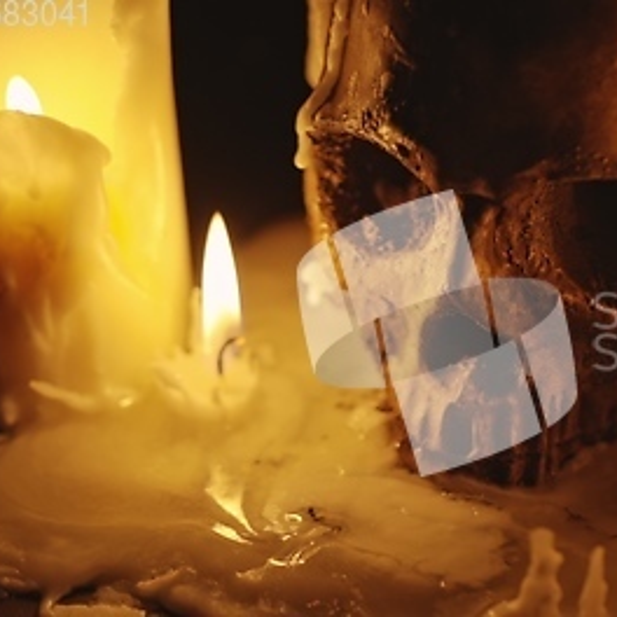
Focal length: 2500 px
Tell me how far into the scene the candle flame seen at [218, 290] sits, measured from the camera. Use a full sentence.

The camera is separated from the candle flame seen at [218, 290] by 59.5cm.

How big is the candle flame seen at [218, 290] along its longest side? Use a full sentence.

At its longest, the candle flame seen at [218, 290] measures roughly 3.5cm.

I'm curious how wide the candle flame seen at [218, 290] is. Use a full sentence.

The candle flame seen at [218, 290] is approximately 0.9cm in width.

